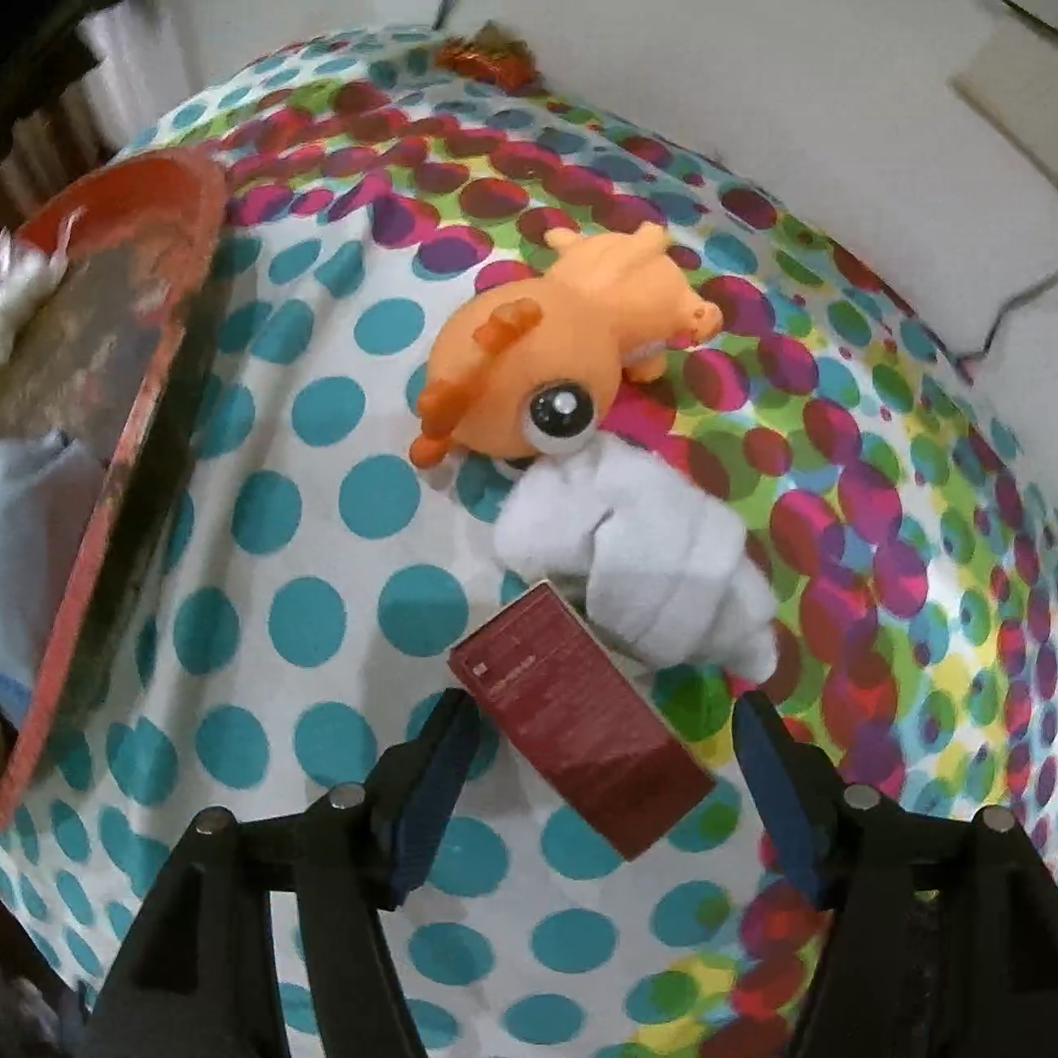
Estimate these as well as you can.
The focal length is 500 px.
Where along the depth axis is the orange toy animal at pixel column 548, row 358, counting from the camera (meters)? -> From the lens, the orange toy animal at pixel column 548, row 358 is about 0.096 m away.
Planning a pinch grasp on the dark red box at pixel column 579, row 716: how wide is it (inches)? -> In reality, the dark red box at pixel column 579, row 716 is 1.1 in wide.
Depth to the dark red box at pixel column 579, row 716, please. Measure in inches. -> The dark red box at pixel column 579, row 716 has a depth from the camera of 4.0 in.
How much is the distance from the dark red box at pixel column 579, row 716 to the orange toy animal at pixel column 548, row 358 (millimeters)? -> The segment joining the dark red box at pixel column 579, row 716 and the orange toy animal at pixel column 548, row 358 has a length of 75 mm.
